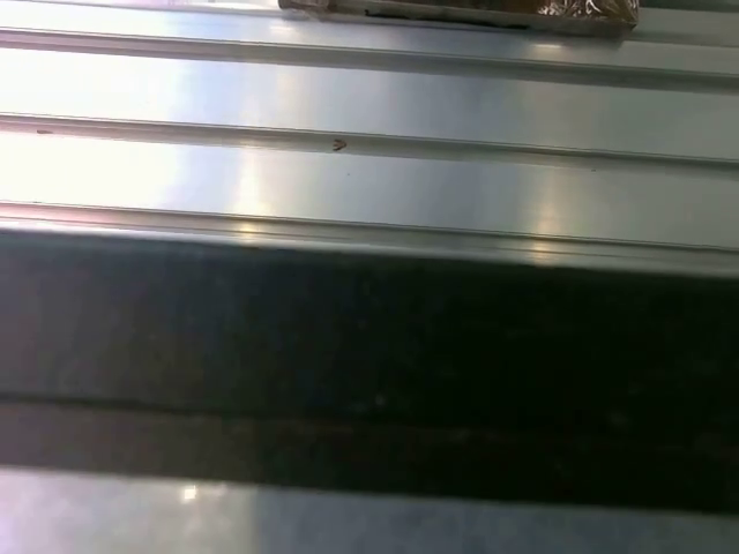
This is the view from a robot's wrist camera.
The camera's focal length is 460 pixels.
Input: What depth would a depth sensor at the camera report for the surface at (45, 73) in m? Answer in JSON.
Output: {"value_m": 0.202}
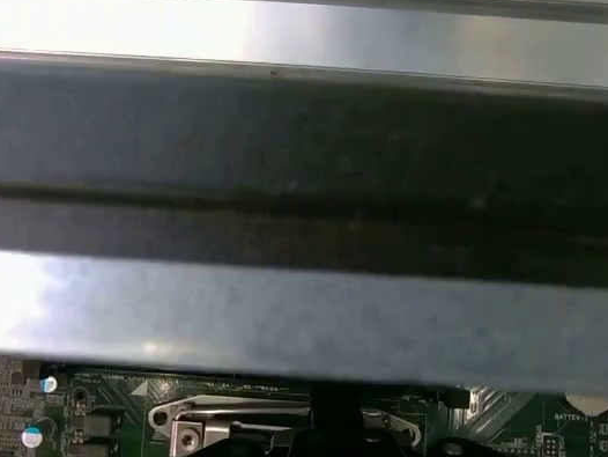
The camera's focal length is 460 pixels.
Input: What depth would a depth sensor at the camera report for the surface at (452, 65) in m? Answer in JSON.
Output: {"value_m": 0.209}
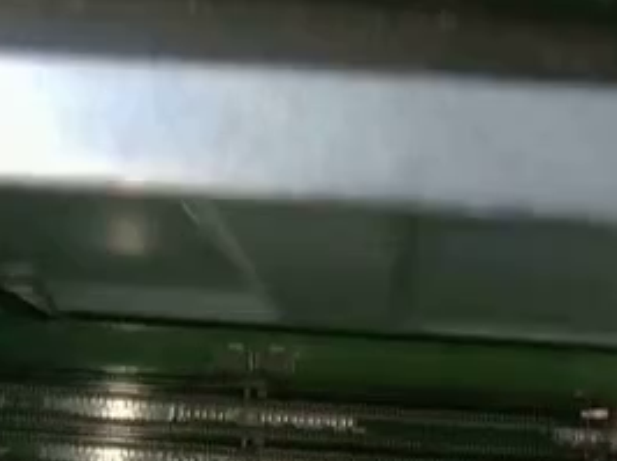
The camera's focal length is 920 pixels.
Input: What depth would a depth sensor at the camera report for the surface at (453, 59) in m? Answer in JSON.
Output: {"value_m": 0.048}
